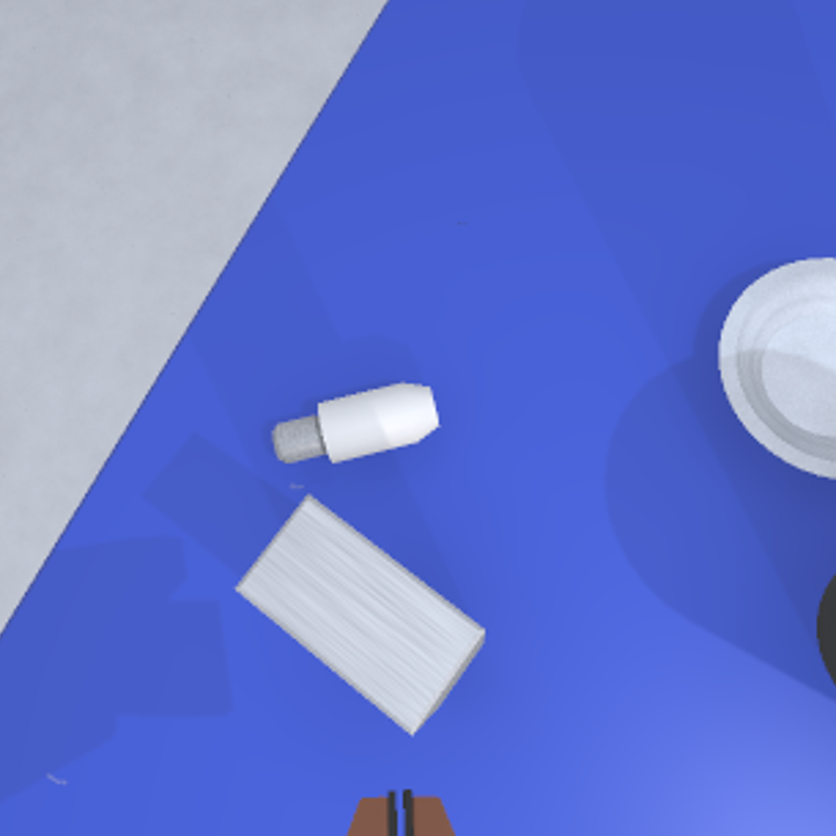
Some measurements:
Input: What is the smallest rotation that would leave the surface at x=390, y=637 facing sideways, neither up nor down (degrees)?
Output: 90°
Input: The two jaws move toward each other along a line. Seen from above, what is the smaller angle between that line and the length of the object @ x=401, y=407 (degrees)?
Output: 12°
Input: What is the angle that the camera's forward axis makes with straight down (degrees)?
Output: 15°
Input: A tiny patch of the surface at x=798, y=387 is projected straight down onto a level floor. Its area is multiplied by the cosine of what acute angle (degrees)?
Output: 0°
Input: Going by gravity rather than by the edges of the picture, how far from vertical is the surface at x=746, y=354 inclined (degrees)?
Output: 49°
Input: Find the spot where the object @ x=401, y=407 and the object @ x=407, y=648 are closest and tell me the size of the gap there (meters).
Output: 0.026 metres
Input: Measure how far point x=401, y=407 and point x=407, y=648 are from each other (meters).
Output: 0.102 metres
